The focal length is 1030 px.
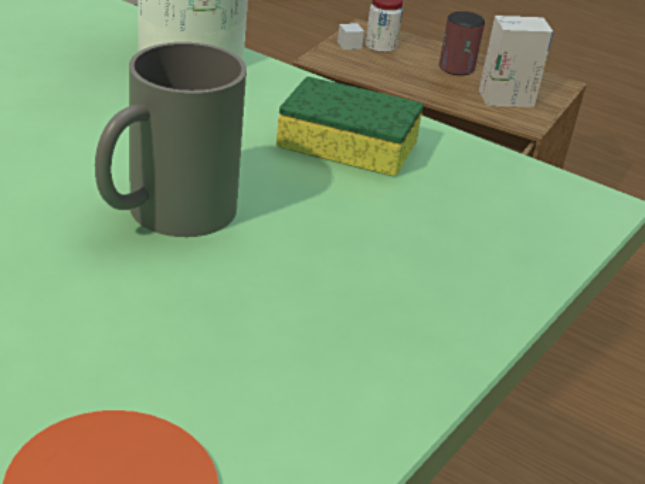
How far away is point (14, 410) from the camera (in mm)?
498

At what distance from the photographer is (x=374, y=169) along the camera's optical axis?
28.60 inches

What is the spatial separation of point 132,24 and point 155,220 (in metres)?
0.325

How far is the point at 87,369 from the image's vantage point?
52.9 centimetres

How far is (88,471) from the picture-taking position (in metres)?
0.466

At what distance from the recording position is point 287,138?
73.7 centimetres

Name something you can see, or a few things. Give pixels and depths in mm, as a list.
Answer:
- mug [179, 139]: 600 mm
- sponge [349, 125]: 715 mm

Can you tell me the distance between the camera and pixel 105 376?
526 millimetres

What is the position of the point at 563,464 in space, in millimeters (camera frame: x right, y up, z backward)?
(423, -392, -1845)

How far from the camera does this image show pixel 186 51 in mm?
641

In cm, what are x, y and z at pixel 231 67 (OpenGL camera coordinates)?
(-5.6, 10.7, -63.4)

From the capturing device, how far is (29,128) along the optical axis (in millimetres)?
732

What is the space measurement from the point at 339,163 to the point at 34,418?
317 millimetres
